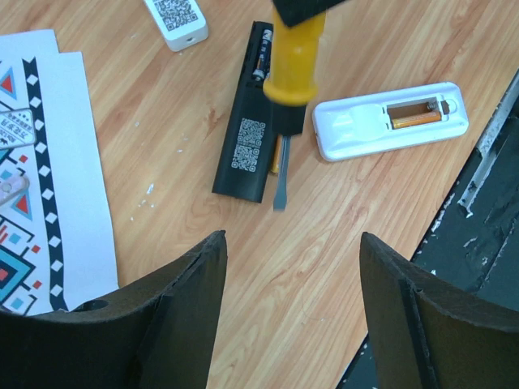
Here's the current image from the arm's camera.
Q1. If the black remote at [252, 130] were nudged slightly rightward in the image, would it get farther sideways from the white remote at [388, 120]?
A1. no

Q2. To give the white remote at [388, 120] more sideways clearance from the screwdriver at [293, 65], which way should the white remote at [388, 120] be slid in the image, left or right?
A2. right

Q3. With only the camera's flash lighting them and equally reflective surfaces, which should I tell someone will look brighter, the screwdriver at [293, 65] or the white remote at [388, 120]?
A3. the screwdriver

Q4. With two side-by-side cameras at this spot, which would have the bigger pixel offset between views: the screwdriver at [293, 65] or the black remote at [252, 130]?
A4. the screwdriver

